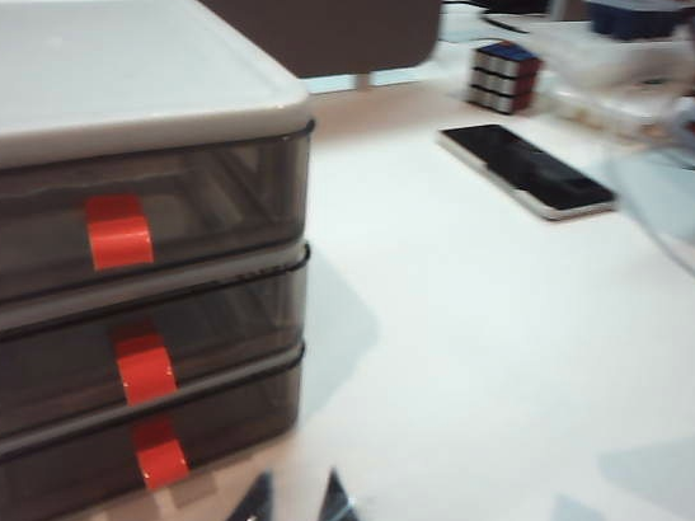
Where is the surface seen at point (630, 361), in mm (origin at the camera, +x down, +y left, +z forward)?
(56, -158, 320)

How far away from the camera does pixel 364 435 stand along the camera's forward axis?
0.870 feet

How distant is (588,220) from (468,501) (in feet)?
0.935

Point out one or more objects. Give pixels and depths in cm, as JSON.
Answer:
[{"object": "flat dark phone", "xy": [525, 169], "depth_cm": 49.6}]

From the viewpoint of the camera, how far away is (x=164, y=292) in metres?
0.188

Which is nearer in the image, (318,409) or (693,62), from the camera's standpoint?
(318,409)

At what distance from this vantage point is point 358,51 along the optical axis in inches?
23.85

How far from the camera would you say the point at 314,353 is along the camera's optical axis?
307mm

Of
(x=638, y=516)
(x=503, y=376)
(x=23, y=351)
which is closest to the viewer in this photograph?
(x=23, y=351)

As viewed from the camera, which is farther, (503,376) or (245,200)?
(503,376)

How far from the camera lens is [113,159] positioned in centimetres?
15.8

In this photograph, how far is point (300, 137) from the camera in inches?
7.28

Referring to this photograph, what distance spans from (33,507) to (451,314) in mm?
228

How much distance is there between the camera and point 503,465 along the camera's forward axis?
10.10 inches

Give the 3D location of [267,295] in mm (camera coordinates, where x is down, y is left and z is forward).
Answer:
(13, 29, 212)

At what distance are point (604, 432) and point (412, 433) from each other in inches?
3.70

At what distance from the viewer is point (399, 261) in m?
0.386

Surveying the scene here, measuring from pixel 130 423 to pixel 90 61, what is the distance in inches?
4.93
